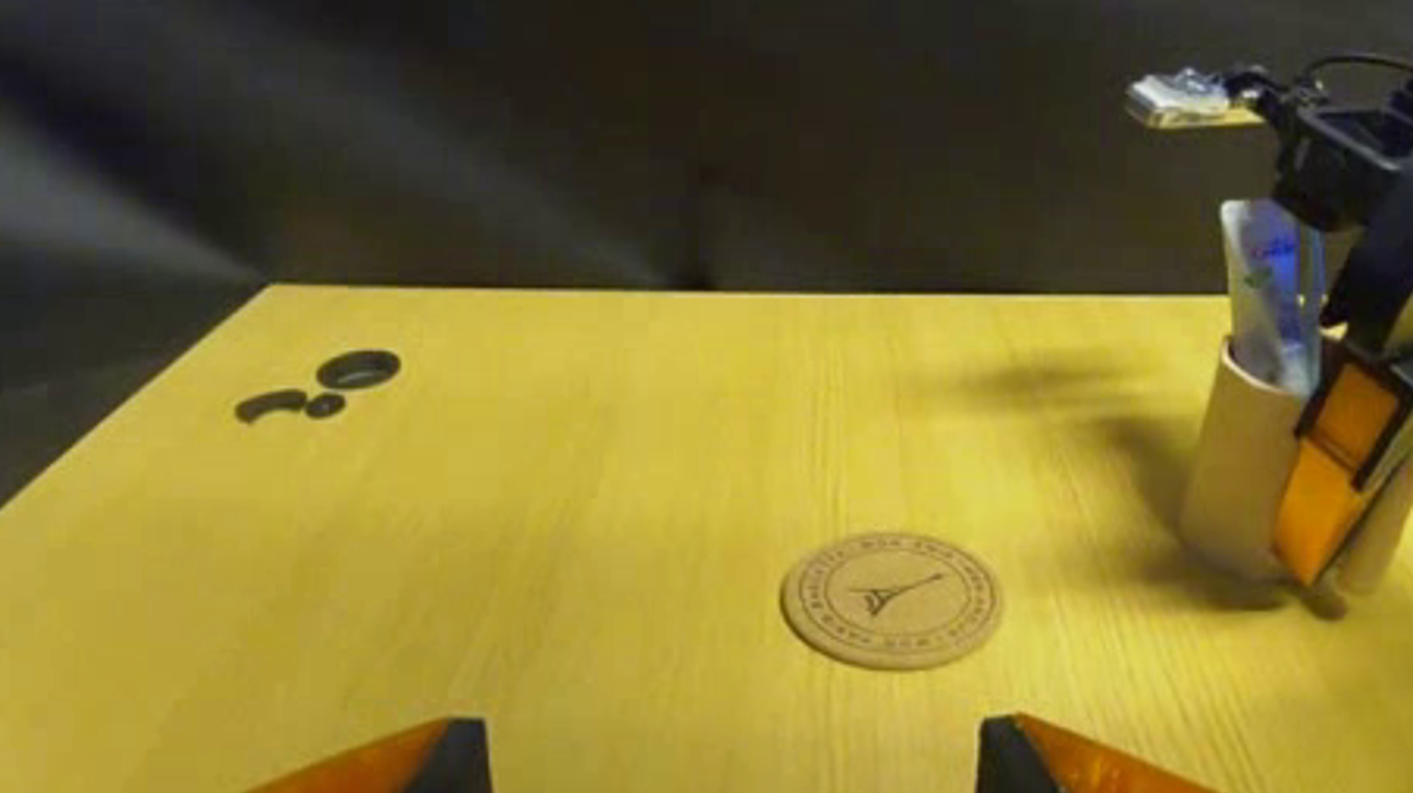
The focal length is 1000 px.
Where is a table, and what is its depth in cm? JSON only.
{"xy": [625, 462], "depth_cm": 47.2}
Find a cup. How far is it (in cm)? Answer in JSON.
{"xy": [1235, 477], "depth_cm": 36.4}
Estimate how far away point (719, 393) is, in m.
0.54
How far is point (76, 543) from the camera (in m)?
0.39
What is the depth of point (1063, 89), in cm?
59.5
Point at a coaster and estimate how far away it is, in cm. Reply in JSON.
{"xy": [891, 600], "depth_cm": 36.8}
